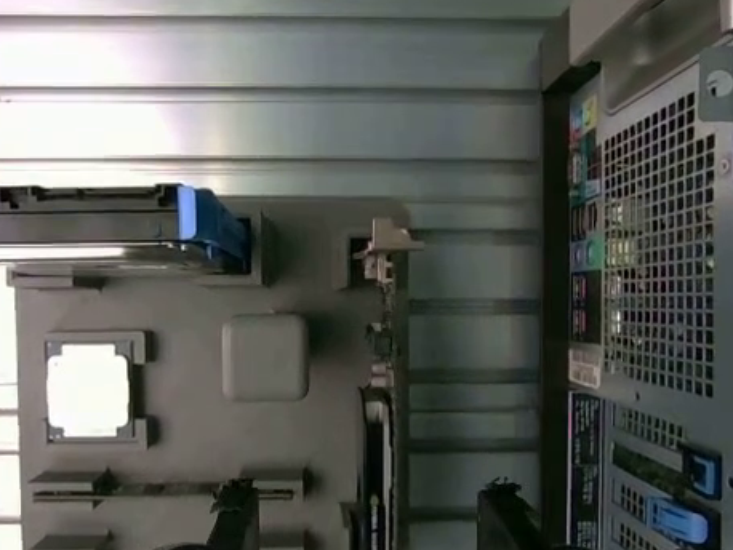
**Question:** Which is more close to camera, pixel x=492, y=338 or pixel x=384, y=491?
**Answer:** Pixel x=384, y=491, it seems.

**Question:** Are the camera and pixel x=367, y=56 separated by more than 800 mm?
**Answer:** nope

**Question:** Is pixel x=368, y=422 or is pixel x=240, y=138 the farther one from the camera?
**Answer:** Pixel x=240, y=138 is the more distant one.

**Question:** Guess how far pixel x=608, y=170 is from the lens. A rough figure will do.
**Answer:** About 309 mm.

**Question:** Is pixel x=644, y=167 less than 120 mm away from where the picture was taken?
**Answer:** nope

